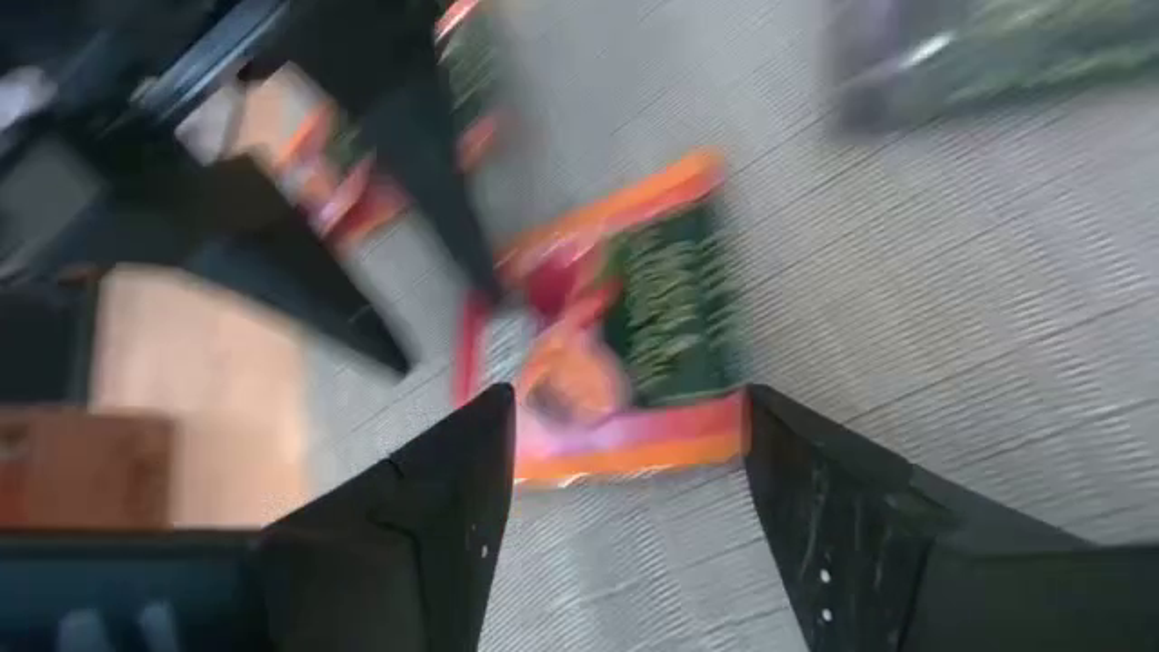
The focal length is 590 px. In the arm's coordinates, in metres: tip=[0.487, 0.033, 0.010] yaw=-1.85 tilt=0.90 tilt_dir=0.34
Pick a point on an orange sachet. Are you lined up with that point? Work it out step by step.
Orange sachet: at (625, 345)
Spot straight below the gripper: (657, 431)
Gap right in the picture ≈ -0.005 m
Gap up in the picture ≈ 0.018 m
Picture right, in the arm's axes = (cos(yaw), sin(yaw)) = (cos(-1.85), sin(-1.85)) = (-0.276, -0.961)
Picture up, in the arm's axes = (-sin(yaw), cos(yaw)) = (0.961, -0.276)
Move = gap right × picture right + gap up × picture up = -0.005 × (-0.276, -0.961) + 0.018 × (0.961, -0.276) = (0.019, 0.000) m
New position = tip + move = (0.487, 0.033) + (0.019, 0.000) = (0.506, 0.033) m
Distance to move = √(0.019² + 0.000²) = 0.019 m
Lined up (within 0.02 m)? 0.019 < 0.02, so yes
